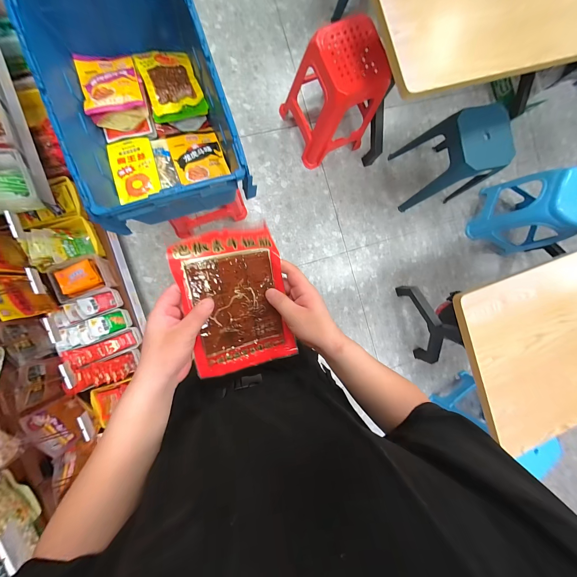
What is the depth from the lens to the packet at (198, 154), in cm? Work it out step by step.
Edge pixels: (173, 162), (222, 149)
Physical size across the line of sight ≈ 16.7 cm
Size in pixels = √((222 - 173)² + (162 - 149)²) = 51 px
Focal length ≈ 240 px
Depth = focal length × physical size / size in pixels = 240 × 16.7 / 51 = 78.6 cm
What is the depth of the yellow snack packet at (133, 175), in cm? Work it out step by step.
Edge pixels: (126, 139), (141, 199)
Physical size across the line of sight ≈ 19.8 cm
Size in pixels = √((141 - 126)² + (199 - 139)²) = 62 px
Depth = focal length × physical size / size in pixels = 240 × 19.8 / 62 = 76.6 cm
